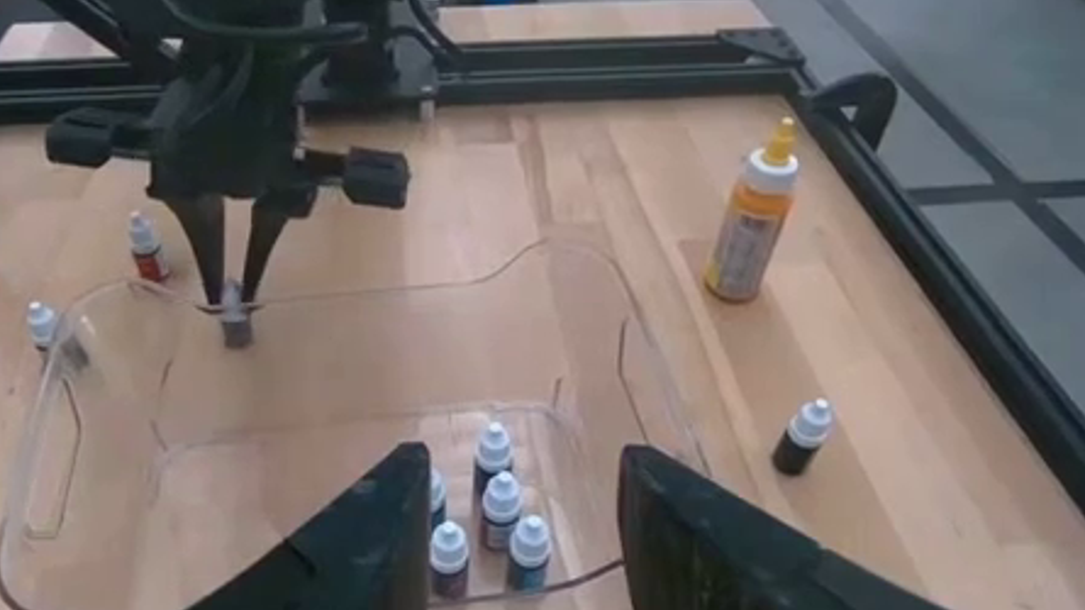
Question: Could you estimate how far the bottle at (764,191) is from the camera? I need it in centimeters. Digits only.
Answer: 45.3

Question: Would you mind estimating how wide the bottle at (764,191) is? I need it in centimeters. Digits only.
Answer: 3.4

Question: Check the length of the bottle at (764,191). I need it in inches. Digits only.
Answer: 4.5

